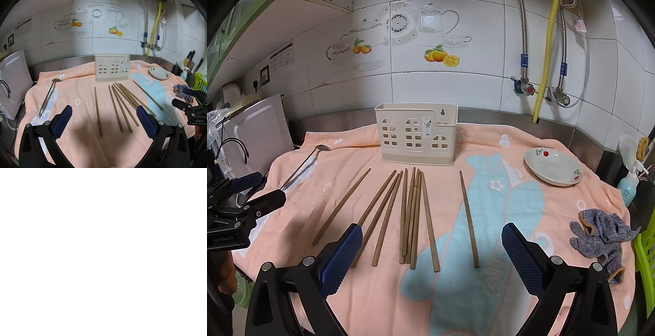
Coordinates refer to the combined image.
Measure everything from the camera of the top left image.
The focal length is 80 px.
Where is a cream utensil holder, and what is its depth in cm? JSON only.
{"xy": [112, 67], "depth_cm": 39.1}
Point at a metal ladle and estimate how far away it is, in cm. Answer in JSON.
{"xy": [47, 94], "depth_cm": 29.4}
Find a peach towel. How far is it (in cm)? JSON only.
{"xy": [82, 90], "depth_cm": 35.9}
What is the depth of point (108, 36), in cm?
43.7
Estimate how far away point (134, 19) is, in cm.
39.1
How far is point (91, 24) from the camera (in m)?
0.364
